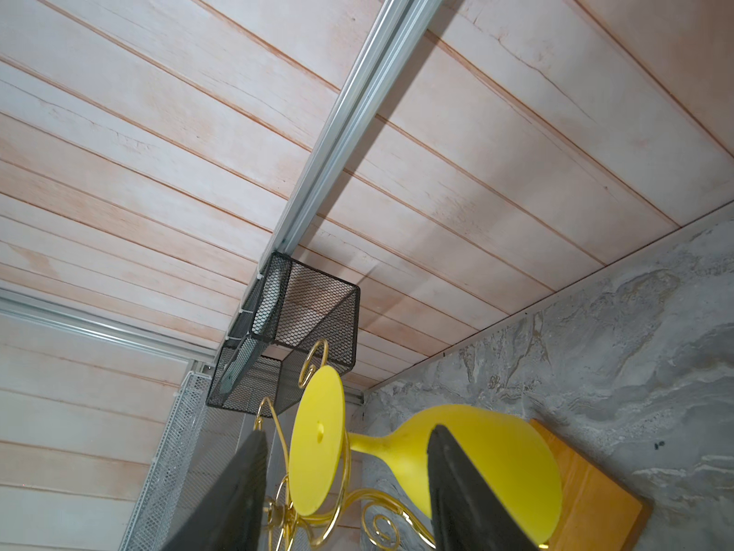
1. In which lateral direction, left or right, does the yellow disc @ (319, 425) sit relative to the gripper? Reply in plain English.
Relative to my fingers, the yellow disc @ (319, 425) is on my left.
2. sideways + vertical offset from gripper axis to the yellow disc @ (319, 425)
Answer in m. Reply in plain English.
The sideways and vertical offset from the gripper's axis to the yellow disc @ (319, 425) is 0.016 meters to the left and 0.077 meters down.
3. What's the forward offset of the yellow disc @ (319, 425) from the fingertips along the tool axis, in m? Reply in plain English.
The fingertips would come level with the yellow disc @ (319, 425) after a forward move of 0.069 meters.
